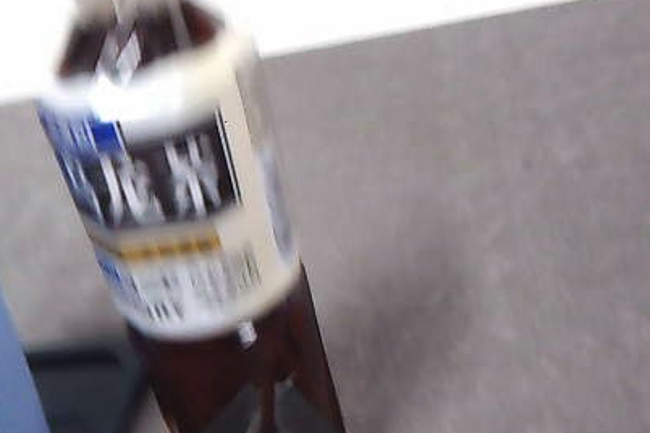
Question: After a 9 centimetres push forward along its pointing axis, is the end effector still shy of the bottle @ (151, 112)?
[A] No [B] Yes
Answer: A

Question: As seen by the hand camera, should the hand move up or down to line up on the bottle @ (151, 112)?
[A] down [B] up
Answer: B

Question: Can you see if the bottle @ (151, 112) is left of the fingertips?
[A] Yes [B] No
Answer: A

